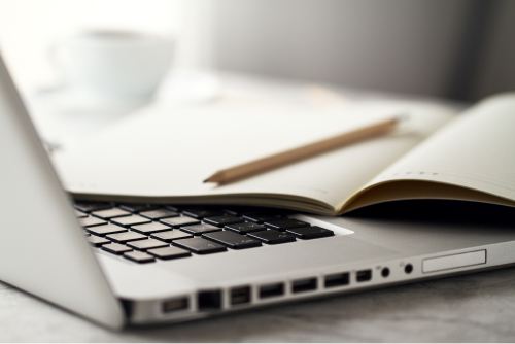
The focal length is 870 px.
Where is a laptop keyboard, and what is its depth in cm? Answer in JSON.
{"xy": [187, 229], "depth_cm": 45.6}
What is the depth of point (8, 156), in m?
0.394
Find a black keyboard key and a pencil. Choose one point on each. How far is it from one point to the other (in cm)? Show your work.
Black keyboard key: at (232, 239), depth ≈ 43.9 cm
Pencil: at (303, 151), depth ≈ 54.7 cm
Difference in the image plane ≈ 6.2 cm
Depth difference = 54.7 − 43.9 = 10.8 cm
Total distance = √(difference in the image plane² + depth difference²) = √(6.2² + 10.8²) = 12.5 cm
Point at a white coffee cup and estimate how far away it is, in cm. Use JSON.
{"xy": [117, 62], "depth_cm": 73.7}
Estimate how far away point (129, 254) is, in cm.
42.0
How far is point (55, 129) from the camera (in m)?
0.713
